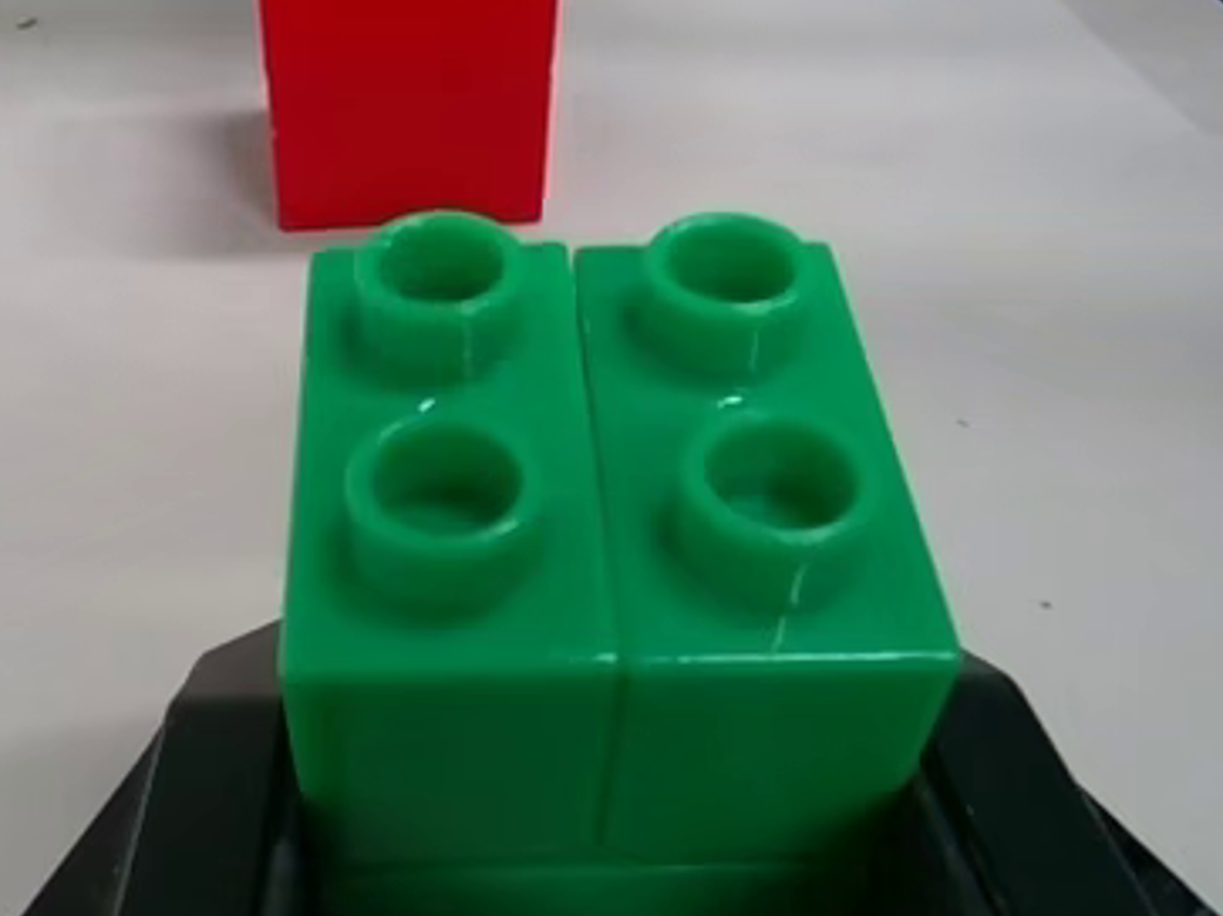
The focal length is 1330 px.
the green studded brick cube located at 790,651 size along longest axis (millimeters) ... 38
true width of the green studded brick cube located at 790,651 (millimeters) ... 16
